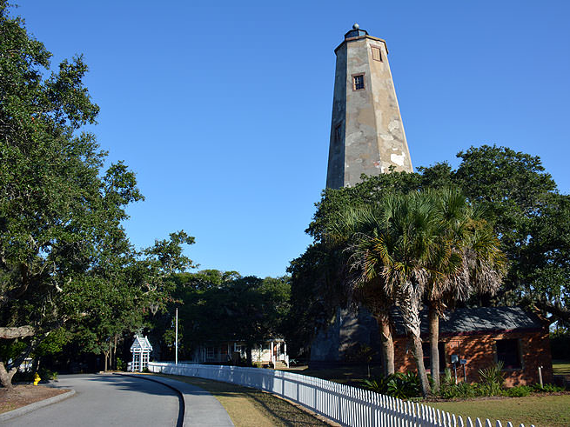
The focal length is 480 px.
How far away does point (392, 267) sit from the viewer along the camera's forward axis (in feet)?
48.3

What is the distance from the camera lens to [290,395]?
52.9ft

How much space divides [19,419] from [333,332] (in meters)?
20.8

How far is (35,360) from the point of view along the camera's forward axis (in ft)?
118

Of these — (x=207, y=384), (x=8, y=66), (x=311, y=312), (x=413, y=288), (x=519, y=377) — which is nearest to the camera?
(x=8, y=66)

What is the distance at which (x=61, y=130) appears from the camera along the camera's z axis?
17515 millimetres

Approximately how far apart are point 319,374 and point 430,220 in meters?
15.1

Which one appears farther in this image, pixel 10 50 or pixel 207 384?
pixel 207 384

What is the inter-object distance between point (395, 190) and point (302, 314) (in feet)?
32.1

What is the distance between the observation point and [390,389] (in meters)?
15.7

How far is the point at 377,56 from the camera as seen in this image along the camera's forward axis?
121ft

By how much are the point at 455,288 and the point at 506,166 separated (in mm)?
11457

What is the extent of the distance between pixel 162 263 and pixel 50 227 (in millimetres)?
6215

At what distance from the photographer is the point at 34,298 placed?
70.9ft

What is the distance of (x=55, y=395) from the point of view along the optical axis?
19924 mm

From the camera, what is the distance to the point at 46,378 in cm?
2982

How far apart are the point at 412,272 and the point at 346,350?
17496 millimetres

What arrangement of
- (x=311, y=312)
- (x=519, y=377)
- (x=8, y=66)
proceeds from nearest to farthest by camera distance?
1. (x=8, y=66)
2. (x=519, y=377)
3. (x=311, y=312)

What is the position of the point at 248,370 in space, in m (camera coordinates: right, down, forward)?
(-1.69, 7.31, 22.50)

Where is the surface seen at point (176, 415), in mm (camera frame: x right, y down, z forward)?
(-3199, 5947, 14341)

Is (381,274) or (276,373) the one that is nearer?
(381,274)

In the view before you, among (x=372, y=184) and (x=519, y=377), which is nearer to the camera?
(x=519, y=377)

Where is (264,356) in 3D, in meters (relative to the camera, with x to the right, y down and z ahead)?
(-2.40, 16.62, 56.11)
